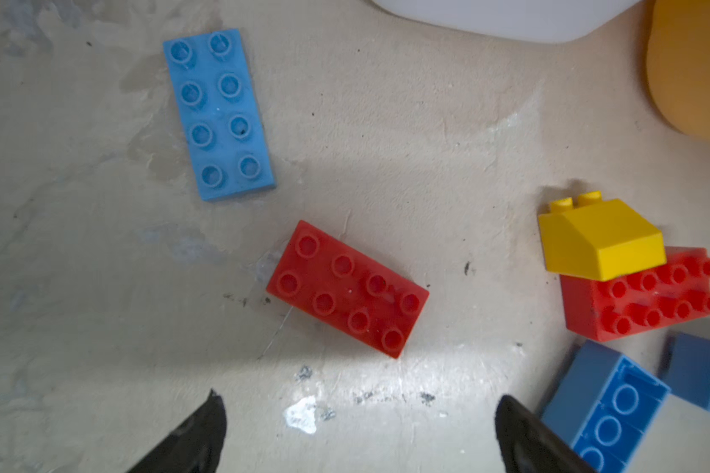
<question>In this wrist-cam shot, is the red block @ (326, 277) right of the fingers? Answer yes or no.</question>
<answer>no</answer>
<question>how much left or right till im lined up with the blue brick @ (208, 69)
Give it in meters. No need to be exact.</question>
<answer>left 0.06 m</answer>
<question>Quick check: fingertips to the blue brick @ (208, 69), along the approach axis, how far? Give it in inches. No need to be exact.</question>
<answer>about 3 in</answer>
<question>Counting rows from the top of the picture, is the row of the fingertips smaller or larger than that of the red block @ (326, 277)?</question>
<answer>larger</answer>
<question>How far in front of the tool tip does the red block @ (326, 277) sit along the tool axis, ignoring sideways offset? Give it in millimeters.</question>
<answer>about 41 mm</answer>
